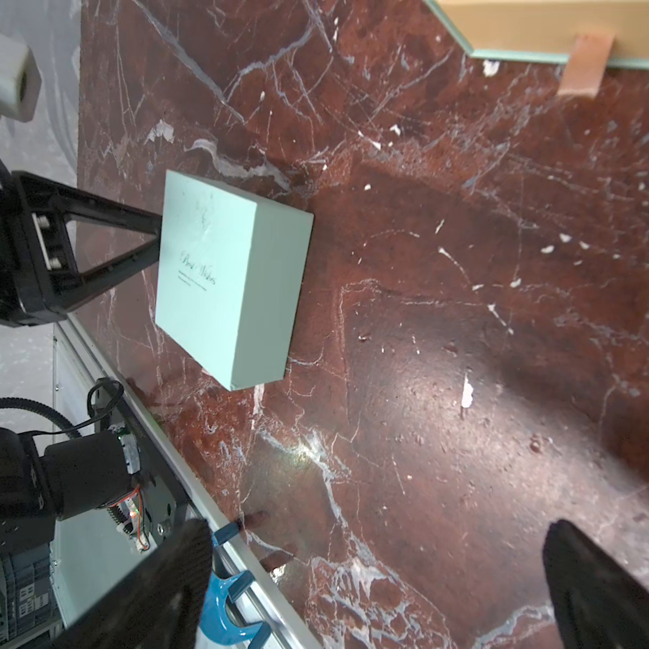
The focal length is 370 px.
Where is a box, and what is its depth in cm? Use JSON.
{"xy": [236, 239], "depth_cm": 17.8}
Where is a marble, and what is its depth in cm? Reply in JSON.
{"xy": [600, 318], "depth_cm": 11.7}
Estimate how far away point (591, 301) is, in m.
0.118
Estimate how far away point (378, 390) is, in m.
0.176
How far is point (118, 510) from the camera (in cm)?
36.0
